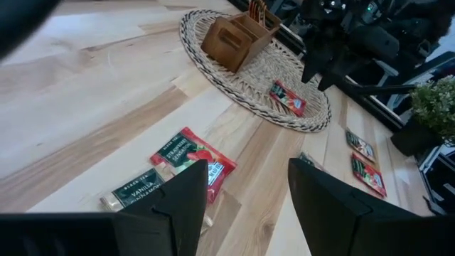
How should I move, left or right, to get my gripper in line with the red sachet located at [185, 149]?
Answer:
left
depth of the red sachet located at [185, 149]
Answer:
0.256 m
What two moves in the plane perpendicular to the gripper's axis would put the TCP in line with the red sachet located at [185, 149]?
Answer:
left: 0.059 m, then down: 0.053 m
